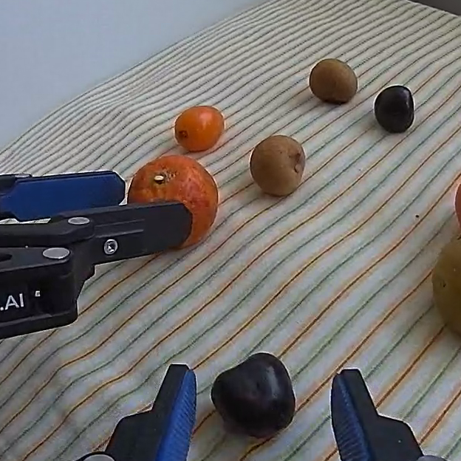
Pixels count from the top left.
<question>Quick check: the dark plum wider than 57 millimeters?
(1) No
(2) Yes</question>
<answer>1</answer>
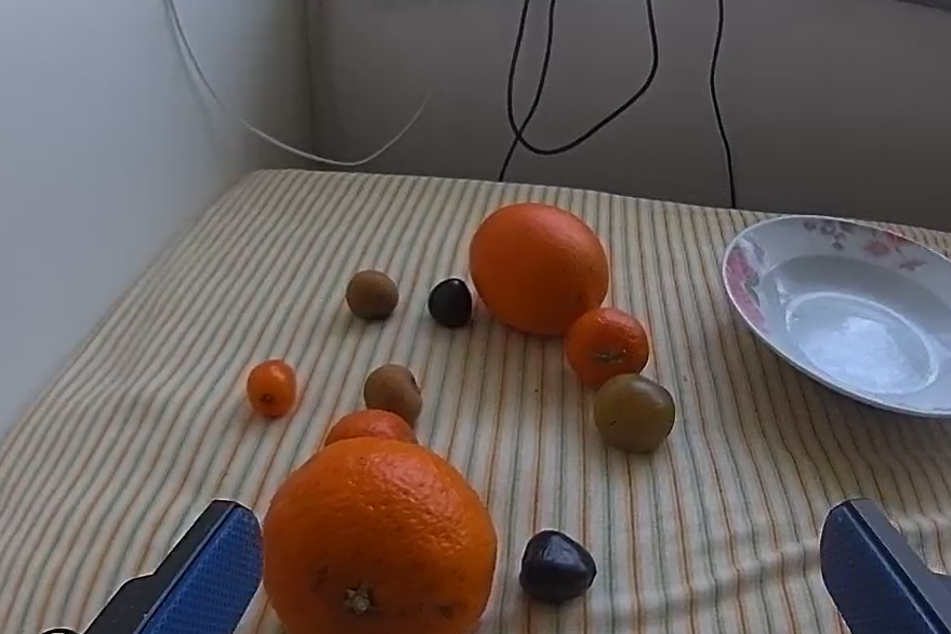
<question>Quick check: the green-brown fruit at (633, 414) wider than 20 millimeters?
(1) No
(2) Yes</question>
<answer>2</answer>
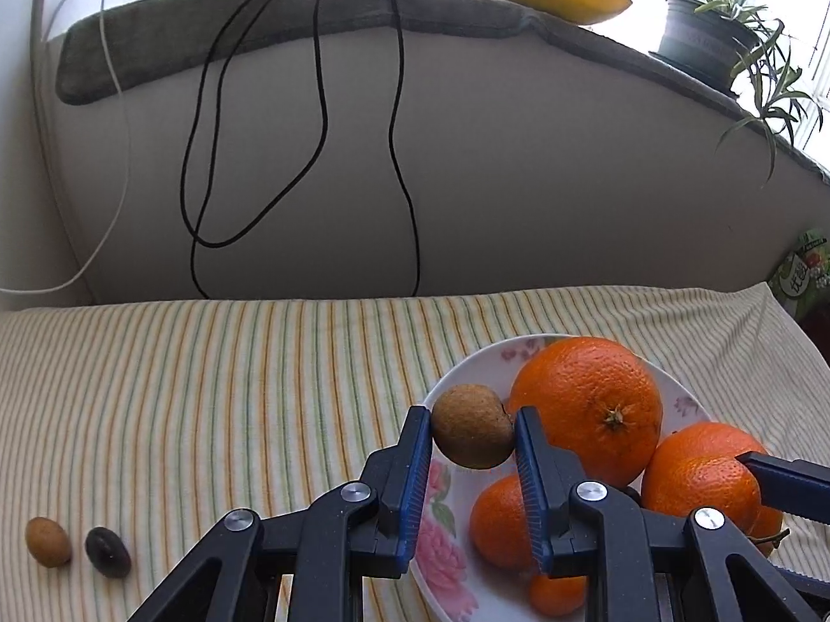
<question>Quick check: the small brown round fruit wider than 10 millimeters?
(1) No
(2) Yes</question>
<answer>2</answer>
